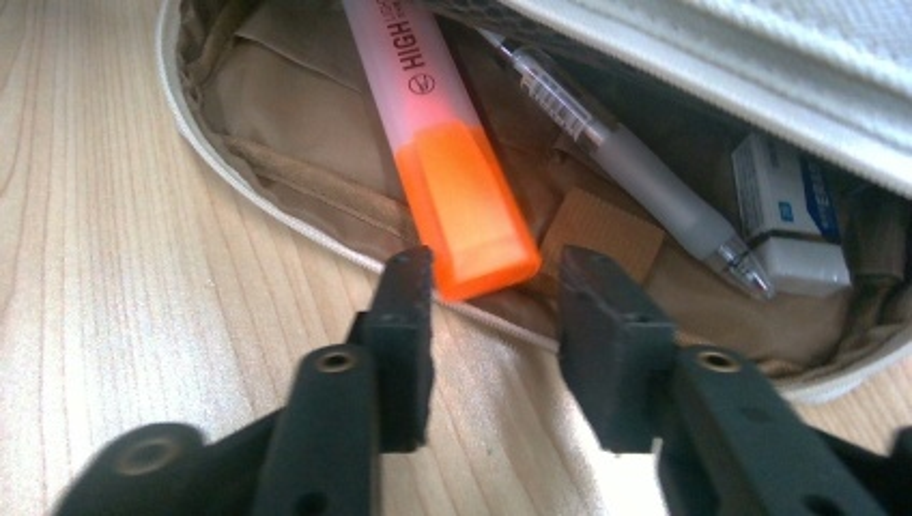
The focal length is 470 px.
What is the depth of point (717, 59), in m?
0.070
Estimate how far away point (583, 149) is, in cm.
12.5
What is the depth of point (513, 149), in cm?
13.2
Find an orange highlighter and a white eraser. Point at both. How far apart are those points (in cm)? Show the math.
Orange highlighter: pixel (452, 162), depth ≈ 10.7 cm
White eraser: pixel (790, 216), depth ≈ 11.1 cm
Difference across the image ≈ 8.2 cm
Depth difference = 11.1 - 10.7 = 0.4 cm
Straight-line distance = √(difference across the image² + depth difference²) = √(8.2² + 0.4²) = 8.2 cm
